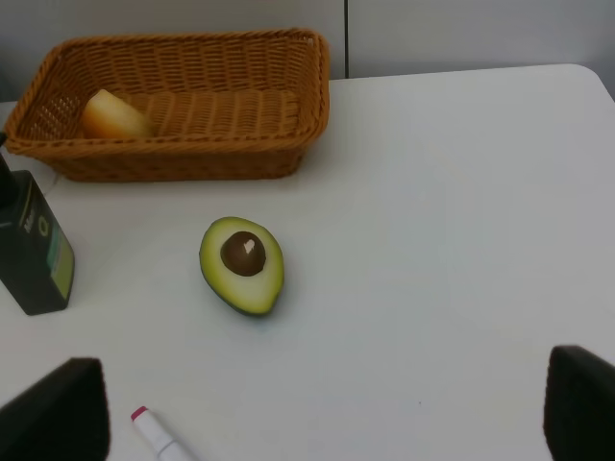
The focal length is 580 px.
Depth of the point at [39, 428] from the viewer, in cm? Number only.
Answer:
9.3
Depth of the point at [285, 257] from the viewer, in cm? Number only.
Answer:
49.7
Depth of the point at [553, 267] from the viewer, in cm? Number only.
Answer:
47.0
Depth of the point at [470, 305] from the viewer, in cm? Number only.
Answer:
44.9
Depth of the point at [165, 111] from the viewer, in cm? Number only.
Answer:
65.7
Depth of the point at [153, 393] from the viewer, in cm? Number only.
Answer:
41.7
